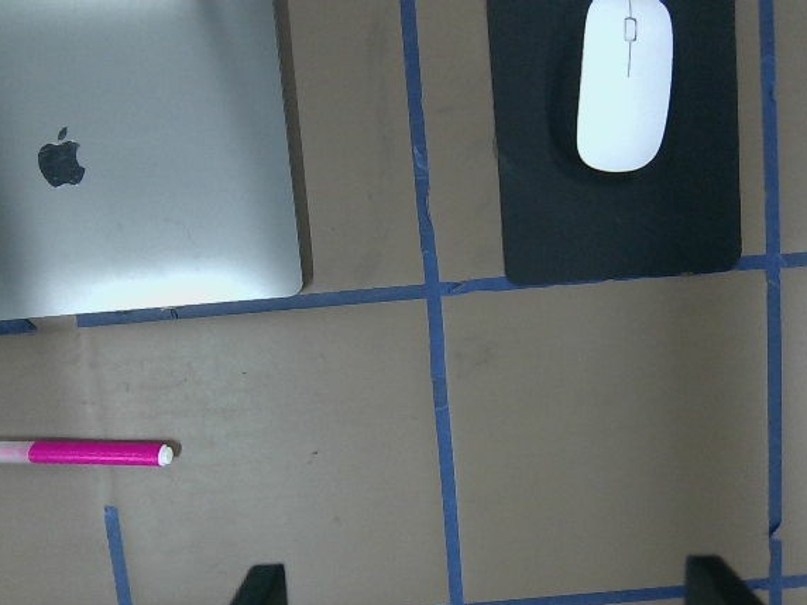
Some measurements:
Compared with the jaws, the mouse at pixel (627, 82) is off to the right.
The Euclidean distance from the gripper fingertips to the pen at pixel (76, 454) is 0.400 metres.
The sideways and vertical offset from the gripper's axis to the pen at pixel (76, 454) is 0.264 metres left and 0.057 metres down.
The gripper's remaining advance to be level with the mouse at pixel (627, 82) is 0.285 metres.
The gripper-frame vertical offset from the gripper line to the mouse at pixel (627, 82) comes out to 0.192 metres up.
